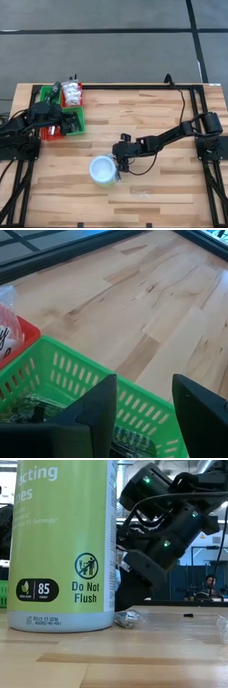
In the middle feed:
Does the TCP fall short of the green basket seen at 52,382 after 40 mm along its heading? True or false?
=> true
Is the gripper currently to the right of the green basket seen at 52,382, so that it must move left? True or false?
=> true
